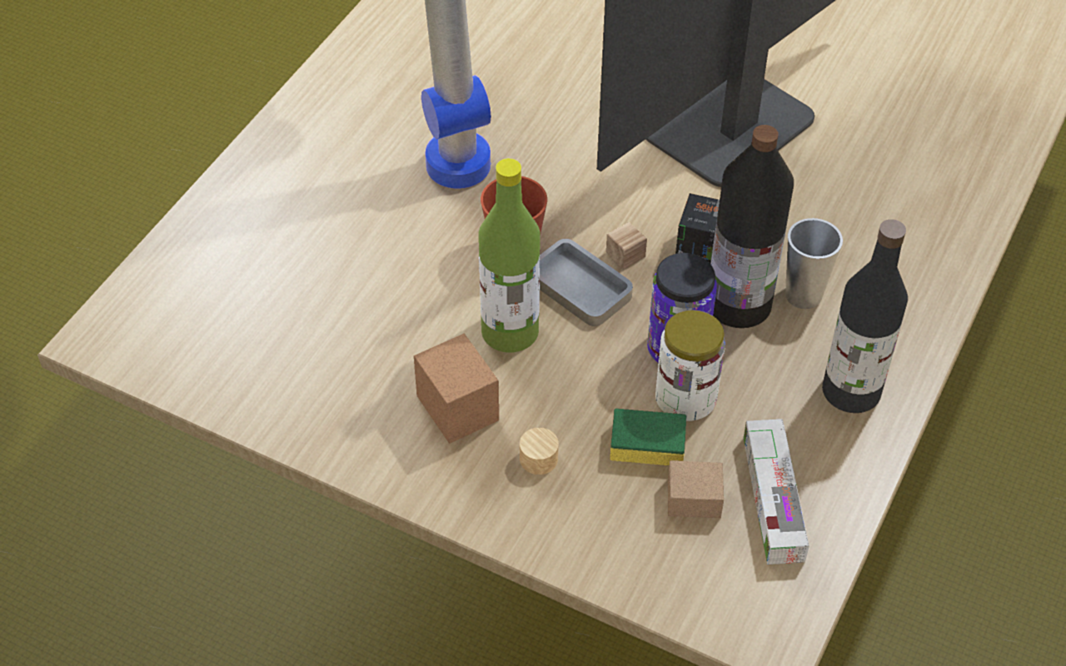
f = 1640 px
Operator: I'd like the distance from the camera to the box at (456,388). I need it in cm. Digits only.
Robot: 199
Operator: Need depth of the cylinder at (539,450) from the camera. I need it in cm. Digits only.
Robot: 200
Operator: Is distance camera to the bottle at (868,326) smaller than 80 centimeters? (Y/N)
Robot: N
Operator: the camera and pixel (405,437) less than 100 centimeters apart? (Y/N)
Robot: N
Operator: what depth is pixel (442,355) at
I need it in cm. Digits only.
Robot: 202
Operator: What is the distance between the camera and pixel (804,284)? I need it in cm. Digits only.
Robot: 214
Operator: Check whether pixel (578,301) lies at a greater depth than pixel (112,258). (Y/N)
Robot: N
